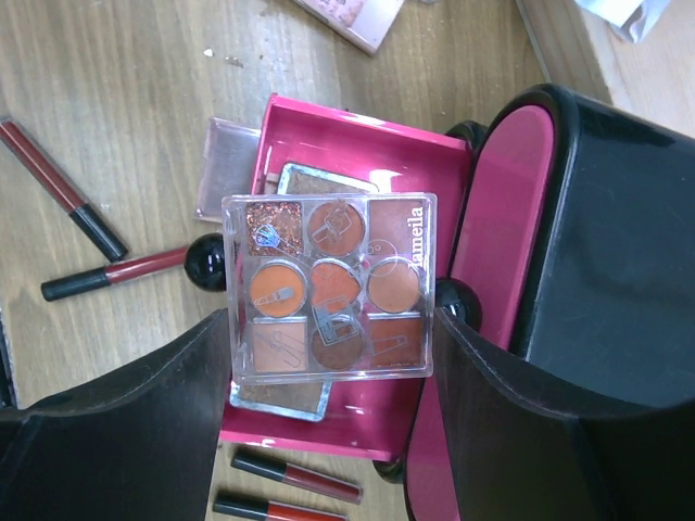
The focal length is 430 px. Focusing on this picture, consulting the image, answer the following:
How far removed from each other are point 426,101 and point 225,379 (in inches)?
10.58

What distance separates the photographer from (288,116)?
21.1 centimetres

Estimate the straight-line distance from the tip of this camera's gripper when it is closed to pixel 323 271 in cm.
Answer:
1.7

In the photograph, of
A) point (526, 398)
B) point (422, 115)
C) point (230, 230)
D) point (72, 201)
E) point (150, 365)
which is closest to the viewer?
point (526, 398)

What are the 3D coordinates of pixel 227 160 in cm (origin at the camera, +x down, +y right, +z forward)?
(-6.9, -8.2, 28.4)

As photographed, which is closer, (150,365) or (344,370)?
(150,365)

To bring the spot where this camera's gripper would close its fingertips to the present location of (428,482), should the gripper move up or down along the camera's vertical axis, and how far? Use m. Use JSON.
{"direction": "down", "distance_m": 0.072}

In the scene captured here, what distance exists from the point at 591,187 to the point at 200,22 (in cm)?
26.4

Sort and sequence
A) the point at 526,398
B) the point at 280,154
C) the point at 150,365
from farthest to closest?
the point at 280,154, the point at 150,365, the point at 526,398

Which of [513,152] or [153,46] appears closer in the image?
[513,152]

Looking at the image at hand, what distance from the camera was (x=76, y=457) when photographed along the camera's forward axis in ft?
0.195

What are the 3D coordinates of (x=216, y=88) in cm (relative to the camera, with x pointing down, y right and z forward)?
(-11.8, -9.0, 28.6)

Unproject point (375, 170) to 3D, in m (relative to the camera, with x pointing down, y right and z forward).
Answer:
(-0.050, 0.013, 0.231)

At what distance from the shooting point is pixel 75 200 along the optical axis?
0.855 feet

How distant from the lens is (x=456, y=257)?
0.199 metres

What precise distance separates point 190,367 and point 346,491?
0.269m

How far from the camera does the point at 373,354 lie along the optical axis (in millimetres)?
147

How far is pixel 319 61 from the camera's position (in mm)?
301

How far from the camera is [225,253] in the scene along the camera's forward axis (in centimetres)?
14.2

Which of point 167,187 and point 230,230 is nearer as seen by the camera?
point 230,230

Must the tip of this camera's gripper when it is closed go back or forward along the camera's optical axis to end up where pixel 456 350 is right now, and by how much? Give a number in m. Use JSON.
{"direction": "back", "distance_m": 0.041}

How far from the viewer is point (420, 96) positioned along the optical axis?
0.322 meters

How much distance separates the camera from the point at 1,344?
0.266m

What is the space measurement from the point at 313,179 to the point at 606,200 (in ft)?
0.426

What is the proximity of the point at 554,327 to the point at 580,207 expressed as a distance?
0.042 metres

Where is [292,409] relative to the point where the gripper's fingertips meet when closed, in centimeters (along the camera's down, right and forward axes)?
(5.8, -2.4, 7.5)

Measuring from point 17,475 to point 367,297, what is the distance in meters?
0.107
